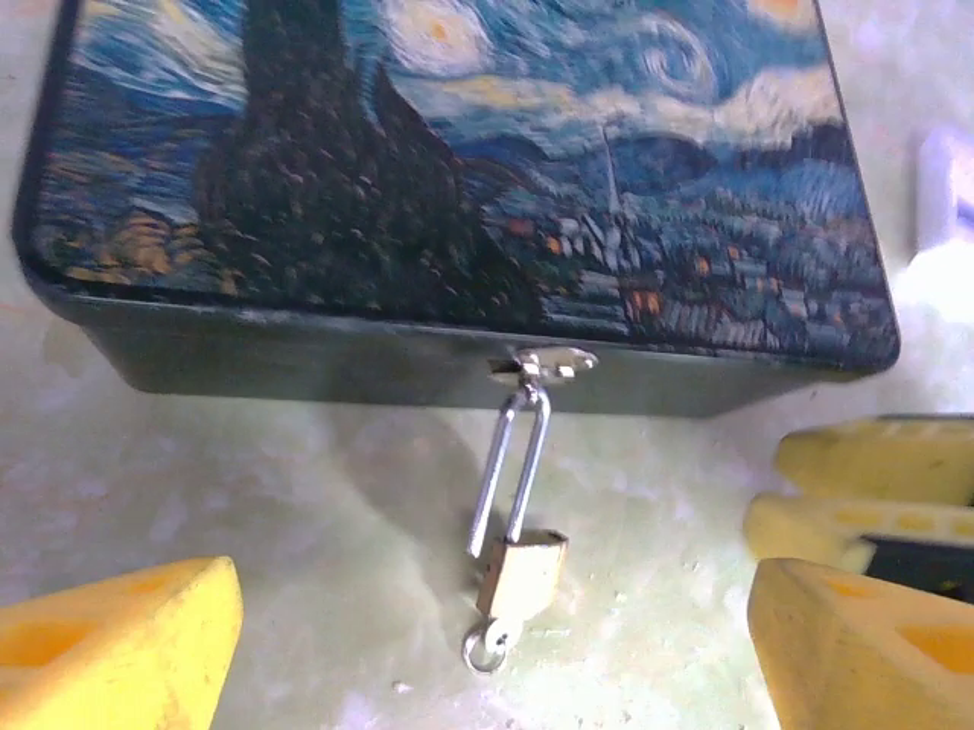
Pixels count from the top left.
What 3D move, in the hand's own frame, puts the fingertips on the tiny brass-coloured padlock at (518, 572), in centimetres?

right by 0.8, then down by 8.2, then forward by 6.9

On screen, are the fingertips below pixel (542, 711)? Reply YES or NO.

NO.

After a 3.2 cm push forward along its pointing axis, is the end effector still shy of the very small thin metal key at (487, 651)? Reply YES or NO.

YES.

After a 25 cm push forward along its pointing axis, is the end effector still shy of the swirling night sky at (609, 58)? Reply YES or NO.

NO.

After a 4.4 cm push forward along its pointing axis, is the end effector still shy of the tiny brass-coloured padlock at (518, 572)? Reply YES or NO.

YES.

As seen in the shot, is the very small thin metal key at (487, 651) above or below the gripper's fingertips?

Below.

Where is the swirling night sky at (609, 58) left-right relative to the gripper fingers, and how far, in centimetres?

right by 3.4

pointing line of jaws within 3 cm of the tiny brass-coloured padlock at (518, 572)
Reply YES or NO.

NO.

